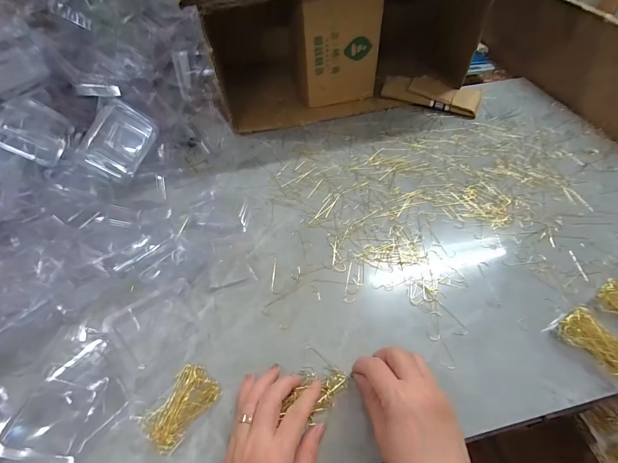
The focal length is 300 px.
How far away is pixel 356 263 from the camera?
0.406m

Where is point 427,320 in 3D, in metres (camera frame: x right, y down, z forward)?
(0.143, 0.108, 0.357)

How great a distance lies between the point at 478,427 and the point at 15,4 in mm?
793

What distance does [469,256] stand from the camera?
0.411m

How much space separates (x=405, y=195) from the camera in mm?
485

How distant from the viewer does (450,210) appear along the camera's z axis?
1.521 feet

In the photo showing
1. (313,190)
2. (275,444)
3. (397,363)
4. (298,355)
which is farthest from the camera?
(313,190)

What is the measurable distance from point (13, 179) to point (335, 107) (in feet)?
1.818

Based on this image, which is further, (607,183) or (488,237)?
(607,183)

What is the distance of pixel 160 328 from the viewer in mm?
361

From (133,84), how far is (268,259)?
15.05 inches

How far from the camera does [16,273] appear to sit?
35.4 centimetres

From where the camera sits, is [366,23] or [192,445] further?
[366,23]

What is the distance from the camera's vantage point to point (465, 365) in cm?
32.7

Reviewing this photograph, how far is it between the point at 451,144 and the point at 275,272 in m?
0.424

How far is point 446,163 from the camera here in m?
0.531

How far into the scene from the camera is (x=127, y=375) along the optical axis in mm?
332

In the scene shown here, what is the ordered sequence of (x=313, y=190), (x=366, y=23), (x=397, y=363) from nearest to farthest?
1. (x=397, y=363)
2. (x=313, y=190)
3. (x=366, y=23)

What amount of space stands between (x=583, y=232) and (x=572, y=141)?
0.247 meters

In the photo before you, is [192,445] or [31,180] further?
[31,180]

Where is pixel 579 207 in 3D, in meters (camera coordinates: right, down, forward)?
(0.425, -0.037, 0.465)

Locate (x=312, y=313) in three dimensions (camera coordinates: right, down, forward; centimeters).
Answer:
(0.4, 10.1, 36.7)

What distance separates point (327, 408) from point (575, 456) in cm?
34.5
